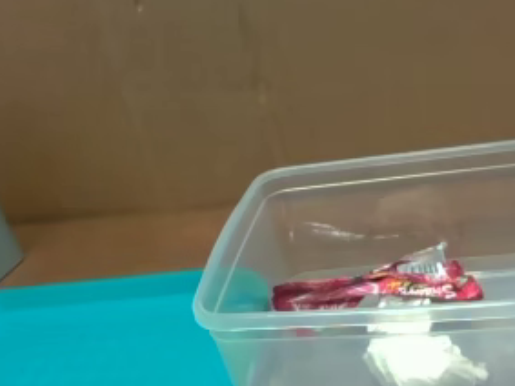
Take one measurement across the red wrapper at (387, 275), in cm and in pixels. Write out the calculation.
Physical size ≈ 12.3 cm
Edge pixels: (285, 282), (463, 271)
Apparent size = √((463 - 285)² + (282 - 271)²) = 178 px
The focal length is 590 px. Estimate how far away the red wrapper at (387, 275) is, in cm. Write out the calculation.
Distance = focal length × physical size / apparent size = 590 × 12.3 / 178 = 40.8 cm
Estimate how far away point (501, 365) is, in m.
0.26
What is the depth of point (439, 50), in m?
0.55
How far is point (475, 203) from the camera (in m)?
0.42
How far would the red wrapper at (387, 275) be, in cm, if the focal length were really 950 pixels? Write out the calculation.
Distance = focal length × physical size / apparent size = 950 × 12.3 / 178 = 65.6 cm
